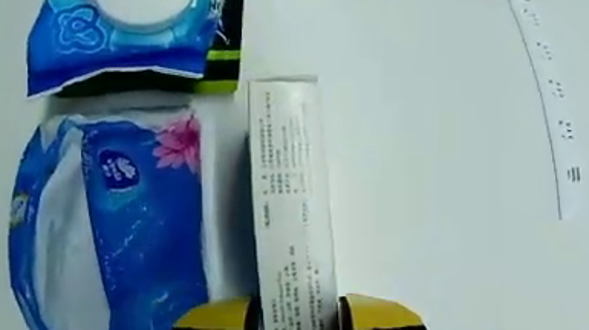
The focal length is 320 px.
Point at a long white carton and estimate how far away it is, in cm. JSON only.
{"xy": [294, 231], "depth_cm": 11.5}
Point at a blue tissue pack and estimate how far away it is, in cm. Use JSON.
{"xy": [110, 239], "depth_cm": 10.2}
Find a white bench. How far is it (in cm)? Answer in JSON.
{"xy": [450, 101], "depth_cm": 20.7}
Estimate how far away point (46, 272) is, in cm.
9.0
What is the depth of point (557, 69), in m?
0.245
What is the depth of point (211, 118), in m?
0.176
